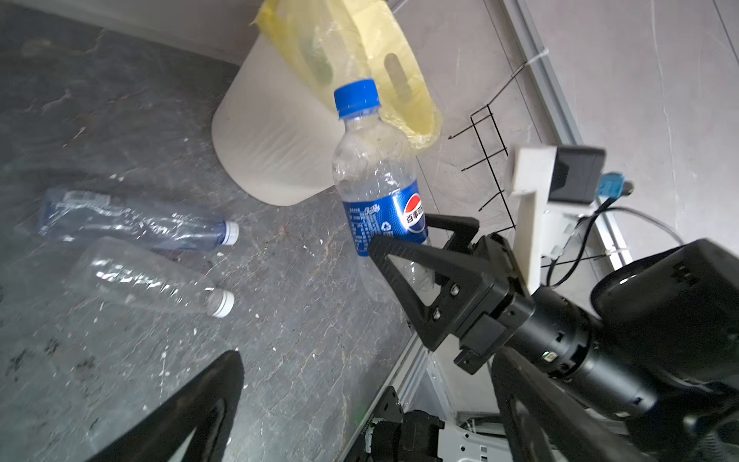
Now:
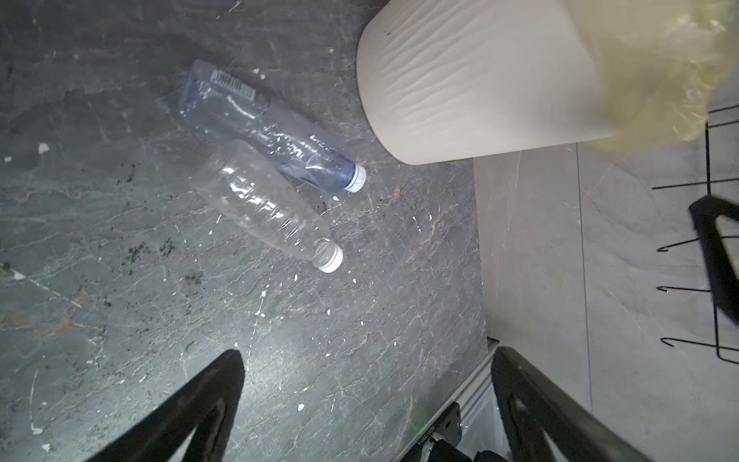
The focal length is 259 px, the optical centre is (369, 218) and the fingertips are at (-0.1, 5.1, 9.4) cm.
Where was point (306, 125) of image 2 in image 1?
[168, 207]
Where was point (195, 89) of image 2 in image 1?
[51, 211]
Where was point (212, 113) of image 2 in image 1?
[72, 224]
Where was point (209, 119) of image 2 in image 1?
[70, 230]
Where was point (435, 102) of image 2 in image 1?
[278, 157]
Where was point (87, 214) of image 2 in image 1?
out of view
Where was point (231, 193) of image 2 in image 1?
[102, 280]
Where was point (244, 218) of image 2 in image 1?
[128, 297]
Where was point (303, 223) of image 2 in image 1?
[183, 284]
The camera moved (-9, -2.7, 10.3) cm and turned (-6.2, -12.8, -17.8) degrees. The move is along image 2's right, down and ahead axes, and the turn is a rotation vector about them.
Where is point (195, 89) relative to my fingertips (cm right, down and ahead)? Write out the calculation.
Match in image 1: (51, 211)
Lens distortion: small, but non-square pixels can throw off triangulation
Depth ≈ 19.1 cm
Right of the camera ≈ -12.9 cm
Down from the camera ≈ -8.9 cm
From the fingertips = (right, down, depth) - fingertips = (-12.9, -8.9, 19.1) - (-0.1, 5.1, 9.4) = (-12.8, -14.0, 9.7) cm
Between the fingers? no
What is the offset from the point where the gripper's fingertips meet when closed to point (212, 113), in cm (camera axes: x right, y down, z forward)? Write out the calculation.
Match in image 1: (72, 224)
Lens distortion: small
Corrected for the turn = (72, 224) rotated by (6.2, 12.8, 17.8) degrees = (189, 130)
Parallax in x = 189 - 212 = -23 px
Pixels from centre = 189 - 369 = -180 px
Depth = (focal length * move right - pixels from centre * move ahead) / parallax = (259 * (-9) - (-180) * 10.3) / (-23) = (-2331 - (-1854)) / (-23) = -477 / (-23) = 20.7 cm
Right of the camera ≈ -12.6 cm
Down from the camera ≈ -7.9 cm
From the fingertips = (right, down, depth) - fingertips = (-12.6, -7.9, 20.7) - (-0.1, 5.1, 9.4) = (-12.5, -13.0, 11.3) cm
Between the fingers? no
